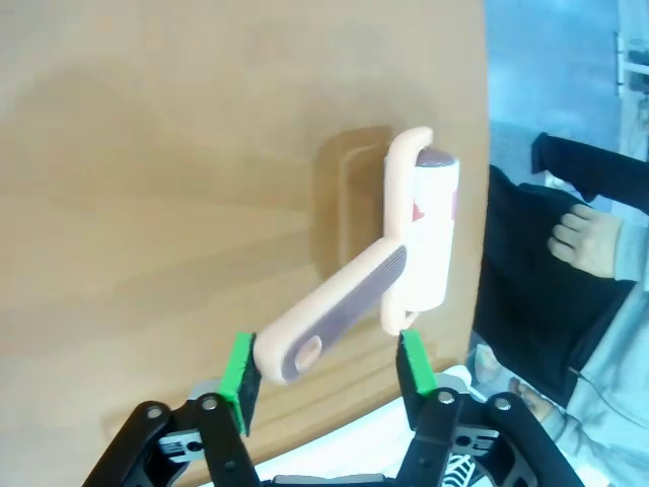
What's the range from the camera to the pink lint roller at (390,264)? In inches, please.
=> 8.1
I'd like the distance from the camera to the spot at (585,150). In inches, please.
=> 49.3
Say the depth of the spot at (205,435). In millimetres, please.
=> 88
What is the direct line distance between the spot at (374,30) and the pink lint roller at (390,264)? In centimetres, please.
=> 14.2
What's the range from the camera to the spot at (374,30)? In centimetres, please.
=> 19.7
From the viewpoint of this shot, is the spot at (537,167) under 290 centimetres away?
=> yes
